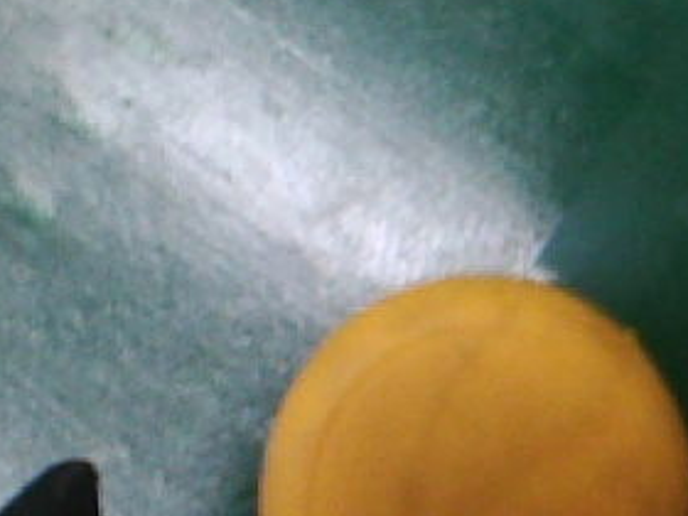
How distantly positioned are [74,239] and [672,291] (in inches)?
3.52

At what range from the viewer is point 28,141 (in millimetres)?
188

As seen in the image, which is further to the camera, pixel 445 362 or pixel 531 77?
pixel 531 77

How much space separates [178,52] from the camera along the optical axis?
0.186 meters

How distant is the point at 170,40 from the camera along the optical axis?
0.186 metres

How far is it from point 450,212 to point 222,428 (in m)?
0.046

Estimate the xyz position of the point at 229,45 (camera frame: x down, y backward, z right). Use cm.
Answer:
(-3.2, -18.5, -1.7)

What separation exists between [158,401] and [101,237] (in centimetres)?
2.6

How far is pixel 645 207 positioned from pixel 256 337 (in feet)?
0.199

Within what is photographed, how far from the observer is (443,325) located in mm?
134

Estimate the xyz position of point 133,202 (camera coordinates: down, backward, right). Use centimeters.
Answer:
(-0.8, -18.5, -3.2)

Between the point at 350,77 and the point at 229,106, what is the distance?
0.019 m

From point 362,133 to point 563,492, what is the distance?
7.2 centimetres

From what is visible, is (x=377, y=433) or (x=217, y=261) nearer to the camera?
(x=377, y=433)

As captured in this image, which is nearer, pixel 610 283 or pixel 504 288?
pixel 504 288

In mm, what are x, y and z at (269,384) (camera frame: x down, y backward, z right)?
(19, -181, -11)

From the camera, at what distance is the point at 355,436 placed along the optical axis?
132 mm

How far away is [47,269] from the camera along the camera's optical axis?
186mm

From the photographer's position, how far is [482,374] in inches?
5.14

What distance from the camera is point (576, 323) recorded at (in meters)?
0.136

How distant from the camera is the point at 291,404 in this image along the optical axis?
0.140 meters
